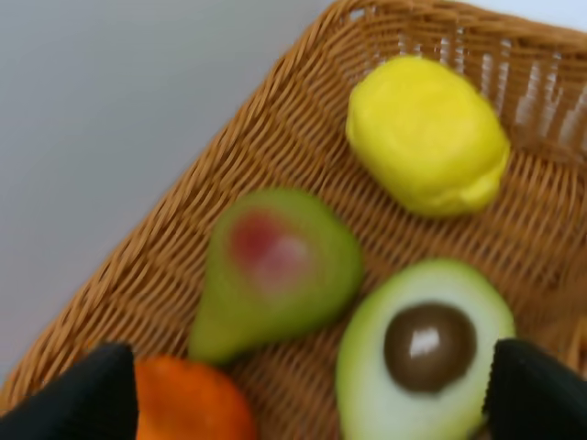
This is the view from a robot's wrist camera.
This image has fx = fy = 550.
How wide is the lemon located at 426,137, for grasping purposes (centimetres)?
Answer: approximately 7.5 centimetres
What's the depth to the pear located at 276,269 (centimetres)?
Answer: approximately 20.9 centimetres
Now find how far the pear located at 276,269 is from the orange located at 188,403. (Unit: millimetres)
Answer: approximately 60 millimetres
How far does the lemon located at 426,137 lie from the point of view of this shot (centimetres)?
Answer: approximately 22.3 centimetres
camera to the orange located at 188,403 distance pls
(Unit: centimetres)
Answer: approximately 21.1 centimetres
